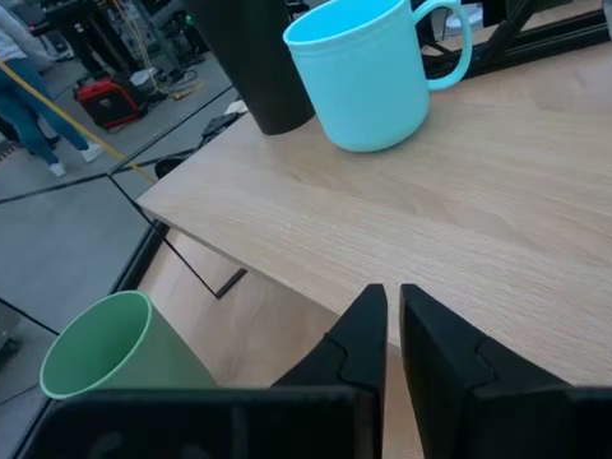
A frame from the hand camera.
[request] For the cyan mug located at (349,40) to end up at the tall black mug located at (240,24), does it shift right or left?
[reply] Left.
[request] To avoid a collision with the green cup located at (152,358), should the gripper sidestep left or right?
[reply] Right.
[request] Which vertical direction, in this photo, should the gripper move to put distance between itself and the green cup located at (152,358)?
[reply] Up.
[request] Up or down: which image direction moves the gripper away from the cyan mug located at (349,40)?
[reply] Down.
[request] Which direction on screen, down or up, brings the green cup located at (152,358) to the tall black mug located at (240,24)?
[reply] Up.
